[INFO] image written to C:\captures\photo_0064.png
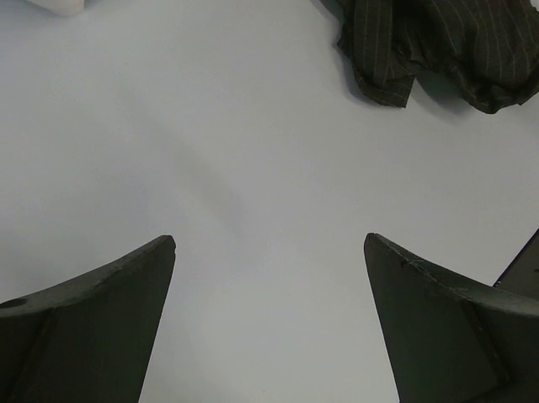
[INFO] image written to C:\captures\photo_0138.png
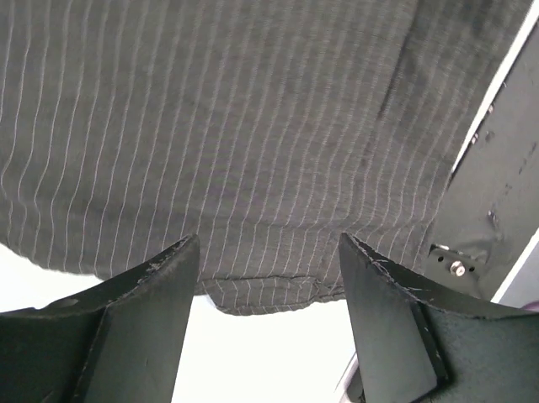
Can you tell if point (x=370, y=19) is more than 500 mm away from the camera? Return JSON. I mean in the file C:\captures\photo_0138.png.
{"result": false}
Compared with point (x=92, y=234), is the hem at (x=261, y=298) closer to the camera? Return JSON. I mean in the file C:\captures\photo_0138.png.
{"result": false}
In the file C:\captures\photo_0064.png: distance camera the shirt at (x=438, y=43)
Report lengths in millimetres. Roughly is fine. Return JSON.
{"result_mm": 315}
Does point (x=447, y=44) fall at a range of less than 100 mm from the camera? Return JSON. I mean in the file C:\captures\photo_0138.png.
{"result": false}
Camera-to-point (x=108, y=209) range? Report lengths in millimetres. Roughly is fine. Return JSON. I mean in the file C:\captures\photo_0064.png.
{"result_mm": 291}
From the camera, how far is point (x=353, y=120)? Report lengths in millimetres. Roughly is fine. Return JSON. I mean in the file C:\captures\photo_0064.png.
{"result_mm": 341}
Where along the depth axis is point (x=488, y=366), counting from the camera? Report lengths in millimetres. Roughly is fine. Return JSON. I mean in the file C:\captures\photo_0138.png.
{"result_mm": 52}
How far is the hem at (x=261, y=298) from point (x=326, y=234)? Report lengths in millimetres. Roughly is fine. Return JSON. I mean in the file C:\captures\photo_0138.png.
{"result_mm": 86}
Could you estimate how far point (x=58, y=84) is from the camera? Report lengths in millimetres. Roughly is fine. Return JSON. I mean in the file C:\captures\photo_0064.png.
{"result_mm": 286}
